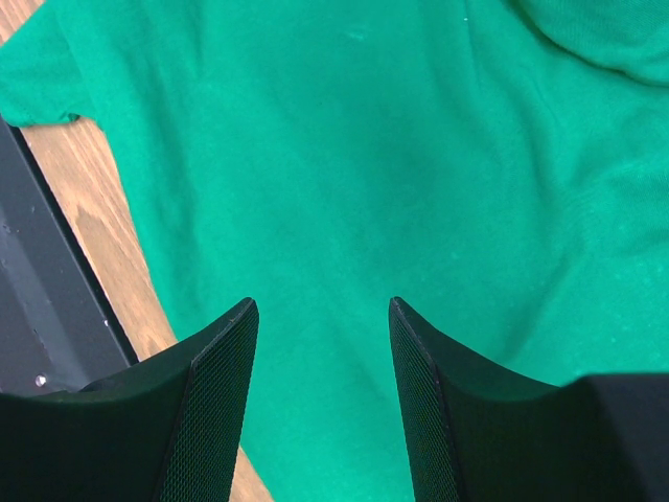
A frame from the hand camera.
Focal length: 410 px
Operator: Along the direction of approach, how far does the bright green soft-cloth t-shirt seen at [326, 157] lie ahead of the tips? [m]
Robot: 0.113
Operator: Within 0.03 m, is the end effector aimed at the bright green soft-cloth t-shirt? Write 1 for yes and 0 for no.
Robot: 1
